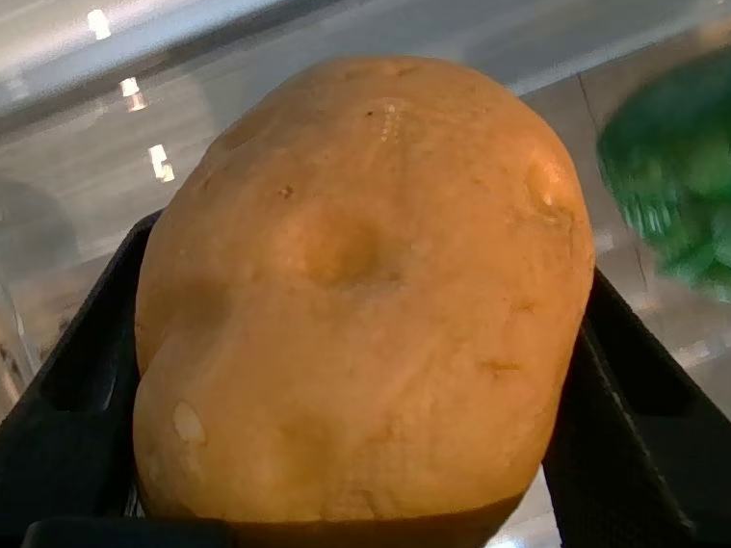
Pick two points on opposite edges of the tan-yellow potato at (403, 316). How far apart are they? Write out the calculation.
Real size ≈ 6.0 cm
Edge pixels: (137, 294), (578, 331)
Apparent size = sqrt((578 - 137)^2 + (331 - 294)^2) = 443 px
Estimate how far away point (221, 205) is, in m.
0.080
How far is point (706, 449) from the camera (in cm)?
7.6
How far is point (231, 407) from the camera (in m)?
0.071
